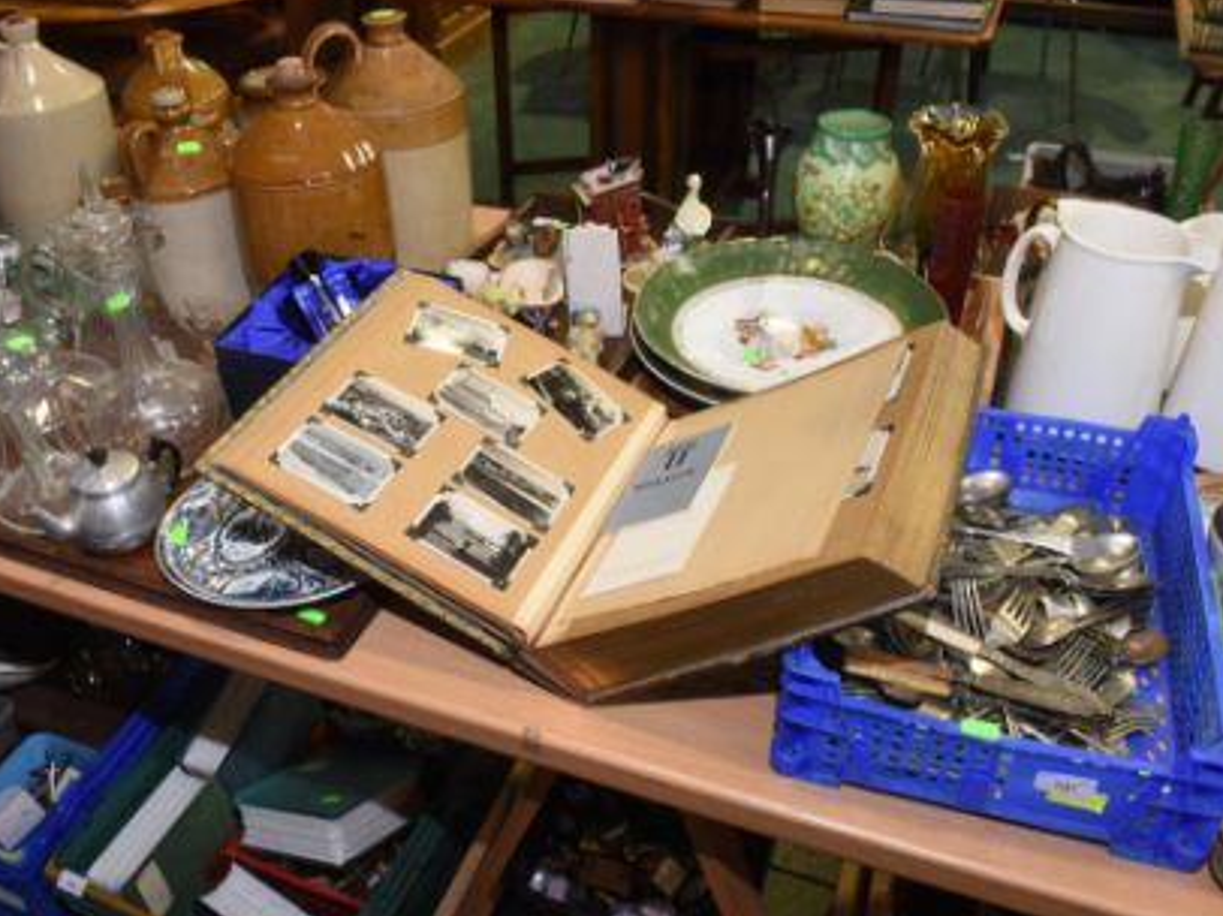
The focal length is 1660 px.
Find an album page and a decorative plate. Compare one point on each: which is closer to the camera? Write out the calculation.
Album page: pixel (444, 453), depth ≈ 125.2 cm
Decorative plate: pixel (775, 308), depth ≈ 149.1 cm
Depths: 125.2 < 149.1
Closer: album page
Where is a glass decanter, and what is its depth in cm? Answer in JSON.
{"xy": [134, 332], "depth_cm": 145.0}
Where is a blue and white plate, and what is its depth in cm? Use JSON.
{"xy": [242, 555], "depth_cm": 131.6}
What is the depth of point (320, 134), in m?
1.444
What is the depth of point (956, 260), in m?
1.490
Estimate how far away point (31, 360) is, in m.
1.410
